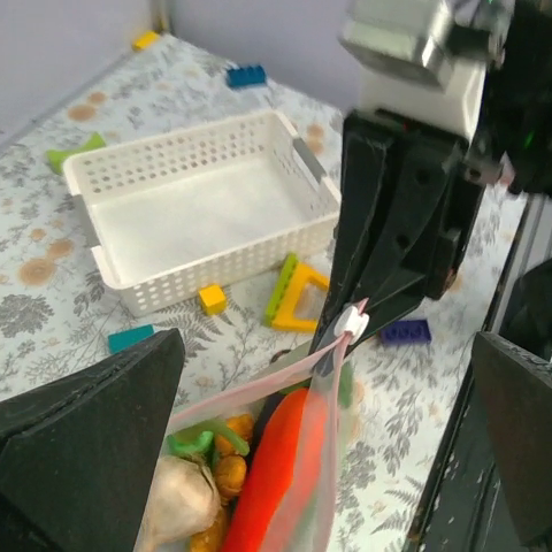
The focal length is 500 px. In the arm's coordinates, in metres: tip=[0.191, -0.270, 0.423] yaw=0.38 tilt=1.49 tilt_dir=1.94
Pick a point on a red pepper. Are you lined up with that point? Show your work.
Red pepper: at (270, 477)
Spot straight below the gripper: (285, 475)
Offset right in the picture: about -0.008 m
Offset up in the picture: about 0.001 m
Picture right, in the arm's axes = (cos(yaw), sin(yaw)) = (cos(0.38), sin(0.38)) = (0.929, 0.371)
Picture up, in the arm's axes = (-sin(yaw), cos(yaw)) = (-0.371, 0.929)
Move = offset right * picture right + offset up * picture up = -0.008 * (0.929, 0.371) + 0.001 * (-0.371, 0.929) = (-0.008, -0.002) m
New position = tip + move = (0.191, -0.270) + (-0.008, -0.002) = (0.183, -0.272) m
Length of the move = sqrt((-0.008)^2 + (-0.002)^2) = 0.008 m
Lined up (within 0.02 m)? 0.008 < 0.02, so yes
